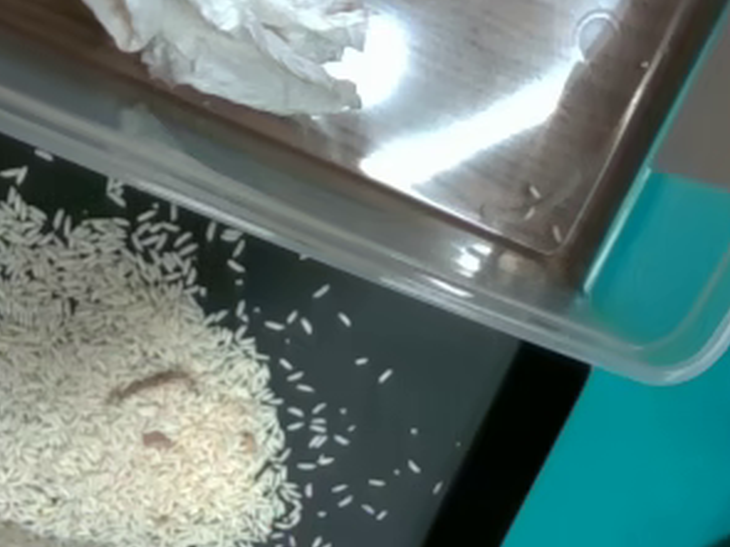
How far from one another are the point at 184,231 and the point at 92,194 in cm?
3.2

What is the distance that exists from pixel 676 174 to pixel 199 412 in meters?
0.186

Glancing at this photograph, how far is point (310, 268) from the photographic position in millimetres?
291

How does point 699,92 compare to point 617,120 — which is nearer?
point 699,92

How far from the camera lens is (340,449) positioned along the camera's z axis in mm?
309

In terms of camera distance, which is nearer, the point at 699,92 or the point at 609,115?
the point at 699,92

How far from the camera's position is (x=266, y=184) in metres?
0.219

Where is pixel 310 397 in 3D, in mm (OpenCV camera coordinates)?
(-20, 47, 302)

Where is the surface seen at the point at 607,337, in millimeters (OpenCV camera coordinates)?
(66, 18, 216)

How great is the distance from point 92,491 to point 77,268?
0.277ft

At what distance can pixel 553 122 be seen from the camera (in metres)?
0.289

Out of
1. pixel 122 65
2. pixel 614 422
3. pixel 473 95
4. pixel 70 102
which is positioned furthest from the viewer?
pixel 614 422

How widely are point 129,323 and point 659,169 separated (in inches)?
7.52

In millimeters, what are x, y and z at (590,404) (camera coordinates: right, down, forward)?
(91, 53, 317)

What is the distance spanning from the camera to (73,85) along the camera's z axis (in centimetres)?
25.2

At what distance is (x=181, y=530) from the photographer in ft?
1.011

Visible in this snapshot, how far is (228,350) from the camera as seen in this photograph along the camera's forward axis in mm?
293

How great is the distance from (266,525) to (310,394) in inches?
2.27

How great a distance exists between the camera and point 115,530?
0.999 feet

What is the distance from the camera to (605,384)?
1.037 feet

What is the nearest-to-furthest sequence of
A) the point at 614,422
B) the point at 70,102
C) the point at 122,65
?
the point at 70,102 < the point at 122,65 < the point at 614,422

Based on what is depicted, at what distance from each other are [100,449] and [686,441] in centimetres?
23.4

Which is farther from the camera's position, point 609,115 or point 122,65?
point 609,115
